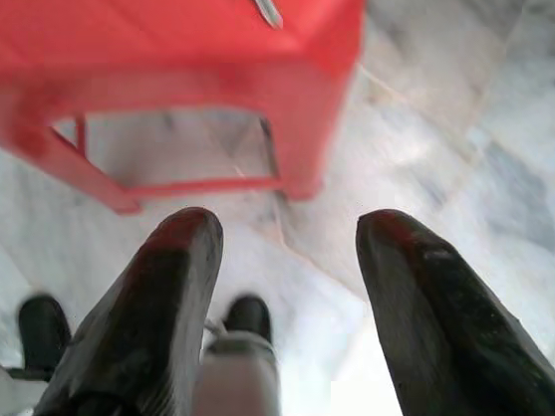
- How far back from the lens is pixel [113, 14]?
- 0.202 metres.
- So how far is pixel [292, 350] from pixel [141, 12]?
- 0.553 metres.
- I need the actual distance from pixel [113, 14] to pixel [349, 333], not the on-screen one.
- 0.570 metres.
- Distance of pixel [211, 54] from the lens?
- 0.202 metres.
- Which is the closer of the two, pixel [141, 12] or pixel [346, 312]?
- Pixel [141, 12].
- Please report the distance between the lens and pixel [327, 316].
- 0.644 metres.
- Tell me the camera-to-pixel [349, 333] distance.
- 0.644 metres.
